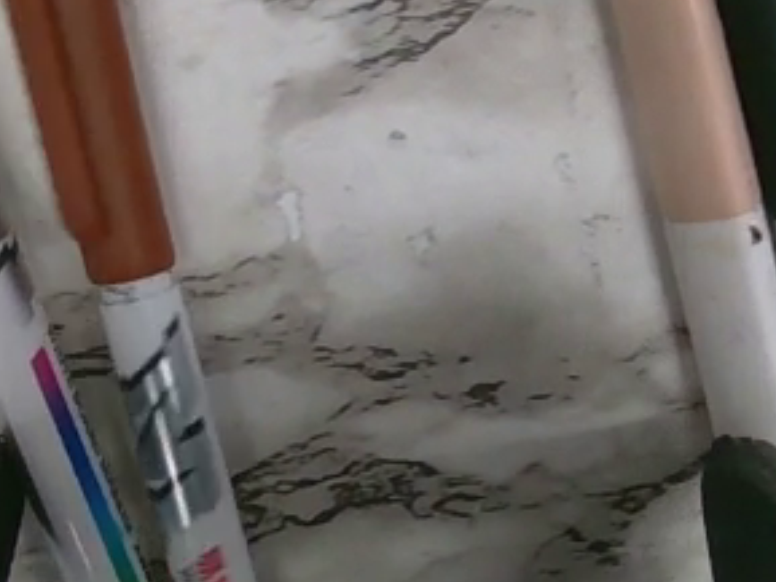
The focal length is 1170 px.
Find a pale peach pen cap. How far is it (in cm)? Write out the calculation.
Pixel: (656, 4)
Edge pixels: (632, 109), (734, 85)
Size in pixels = sqrt((734 - 632)^2 + (109 - 85)^2) = 105 px
Actual size: about 1.2 cm
Depth = focal length * actual size / size in pixels = 1170 * 1.2 / 105 = 13.4 cm
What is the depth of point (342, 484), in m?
0.157
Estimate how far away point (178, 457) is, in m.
0.146
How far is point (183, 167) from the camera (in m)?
0.145
